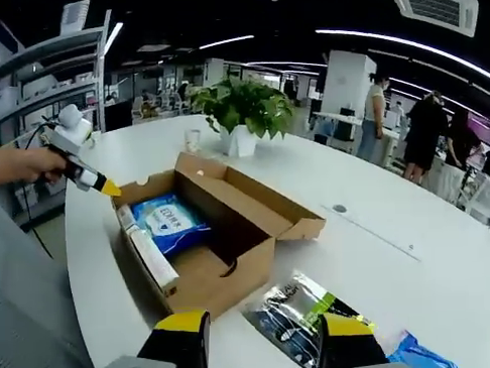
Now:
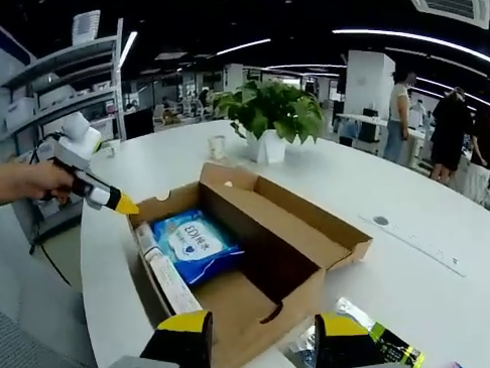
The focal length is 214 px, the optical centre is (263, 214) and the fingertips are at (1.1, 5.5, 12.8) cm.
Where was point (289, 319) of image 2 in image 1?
[246, 280]
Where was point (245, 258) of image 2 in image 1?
[211, 234]
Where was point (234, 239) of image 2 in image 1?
[203, 219]
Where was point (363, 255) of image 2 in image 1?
[317, 235]
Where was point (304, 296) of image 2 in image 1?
[259, 263]
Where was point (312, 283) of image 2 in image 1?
[264, 252]
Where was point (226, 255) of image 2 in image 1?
[195, 231]
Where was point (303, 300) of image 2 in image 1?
[258, 267]
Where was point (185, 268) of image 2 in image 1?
[160, 241]
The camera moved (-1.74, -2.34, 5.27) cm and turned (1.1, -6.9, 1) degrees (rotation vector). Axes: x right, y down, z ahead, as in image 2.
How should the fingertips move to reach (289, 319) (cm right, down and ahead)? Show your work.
Match in image 1: (246, 280)
Lens distortion: too large to triangulate
Depth ≈ 21.4 cm
Right of the camera ≈ 2.9 cm
Down from the camera ≈ 11.5 cm
Offset = (right, down, depth) − fingertips = (2.9, 11.5, 21.4) − (1.1, 5.5, 12.8) = (1.8, 6.0, 8.6) cm
Between the fingers? no
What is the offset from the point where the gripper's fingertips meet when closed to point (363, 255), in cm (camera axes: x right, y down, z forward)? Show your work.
Match in image 1: (317, 235)
Lens distortion: too large to triangulate
Depth ≈ 33.3 cm
Right of the camera ≈ 17.2 cm
Down from the camera ≈ 7.0 cm
Offset = (right, down, depth) − fingertips = (17.2, 7.0, 33.3) − (1.1, 5.5, 12.8) = (16.1, 1.5, 20.5) cm
Between the fingers? no
